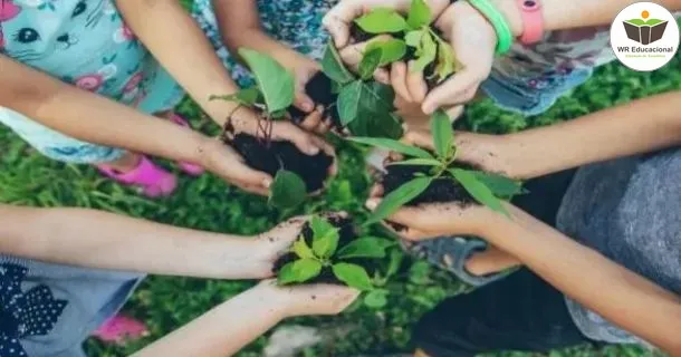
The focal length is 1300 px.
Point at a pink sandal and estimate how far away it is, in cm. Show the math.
Position in the image: (144, 177)
Endpoints: (97, 167), (176, 185)
Apparent size = sqrt((176 - 97)**2 + (185 - 167)**2) = 81 px
True size ~ 10.9 cm
Distance = focal length * true size / apparent size = 1300 * 10.9 / 81 = 174.9 cm
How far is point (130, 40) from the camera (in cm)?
157.1
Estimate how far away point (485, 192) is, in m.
1.434
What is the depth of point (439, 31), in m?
1.453
